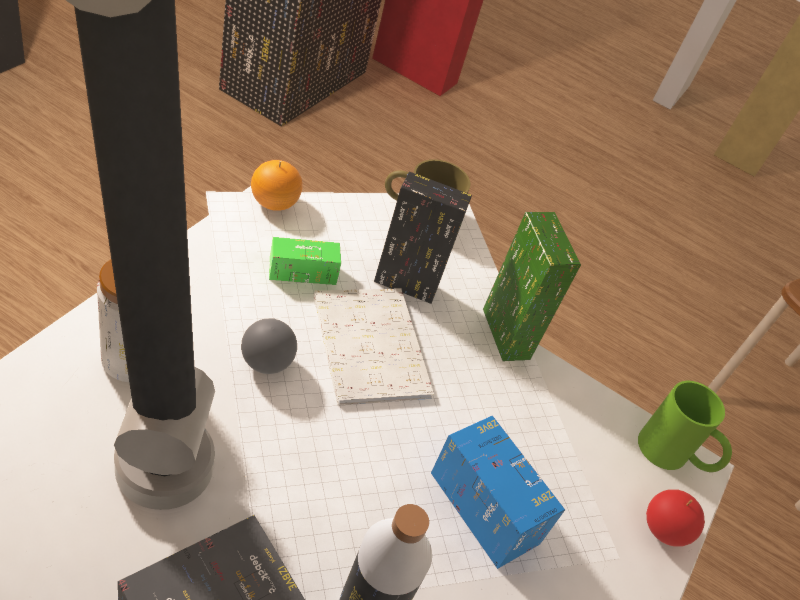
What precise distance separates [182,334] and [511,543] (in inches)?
15.96

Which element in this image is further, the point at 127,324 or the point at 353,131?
the point at 353,131

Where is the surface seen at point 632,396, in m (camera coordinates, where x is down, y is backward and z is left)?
(0.273, -2.383, -0.658)

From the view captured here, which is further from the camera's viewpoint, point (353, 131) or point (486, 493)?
point (353, 131)

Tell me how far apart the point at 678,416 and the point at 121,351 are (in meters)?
0.644

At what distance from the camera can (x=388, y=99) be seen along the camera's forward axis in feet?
10.217

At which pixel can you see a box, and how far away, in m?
(421, 236), 1.082 m

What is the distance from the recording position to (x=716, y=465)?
1.016 meters

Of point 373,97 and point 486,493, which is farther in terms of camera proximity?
point 373,97

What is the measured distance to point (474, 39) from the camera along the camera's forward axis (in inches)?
140.08

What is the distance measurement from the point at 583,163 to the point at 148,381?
2599mm

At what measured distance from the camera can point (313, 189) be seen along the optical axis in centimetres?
268.0

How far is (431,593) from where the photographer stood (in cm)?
87.6

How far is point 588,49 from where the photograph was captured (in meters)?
3.723

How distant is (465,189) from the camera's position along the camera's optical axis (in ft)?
4.084

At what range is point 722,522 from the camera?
2.158 meters

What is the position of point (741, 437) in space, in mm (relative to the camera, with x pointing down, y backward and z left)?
(387, -2370, -961)

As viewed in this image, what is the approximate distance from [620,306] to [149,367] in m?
2.102
